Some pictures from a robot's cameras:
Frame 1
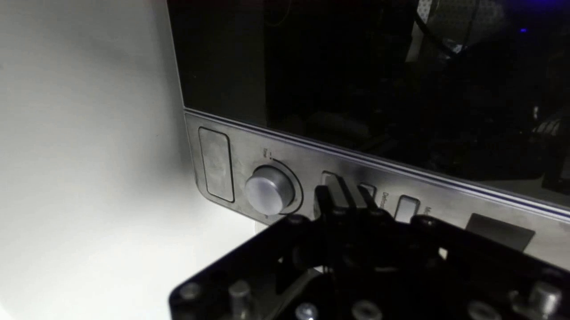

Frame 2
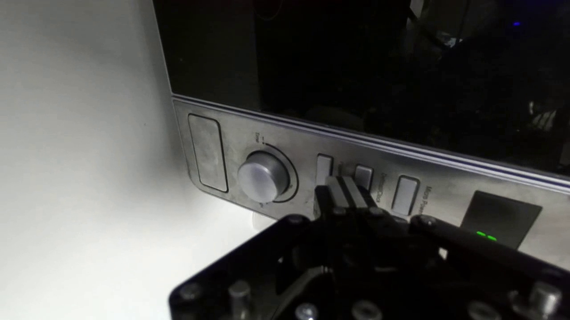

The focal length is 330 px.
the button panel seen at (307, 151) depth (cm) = 17.2
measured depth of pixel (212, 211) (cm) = 30.0
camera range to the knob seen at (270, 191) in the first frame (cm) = 19.4
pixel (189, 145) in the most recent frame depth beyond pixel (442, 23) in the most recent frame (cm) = 10.9
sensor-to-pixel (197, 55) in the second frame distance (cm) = 17.9
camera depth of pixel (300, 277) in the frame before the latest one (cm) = 12.4
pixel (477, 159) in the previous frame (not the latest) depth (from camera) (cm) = 13.3
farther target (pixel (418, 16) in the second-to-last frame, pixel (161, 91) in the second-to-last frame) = pixel (161, 91) in the second-to-last frame
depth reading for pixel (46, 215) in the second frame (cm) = 16.7
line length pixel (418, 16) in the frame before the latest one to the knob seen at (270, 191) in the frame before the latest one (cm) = 11.8
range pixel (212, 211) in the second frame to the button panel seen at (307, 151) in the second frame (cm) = 15.9
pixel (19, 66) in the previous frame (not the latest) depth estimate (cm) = 13.8
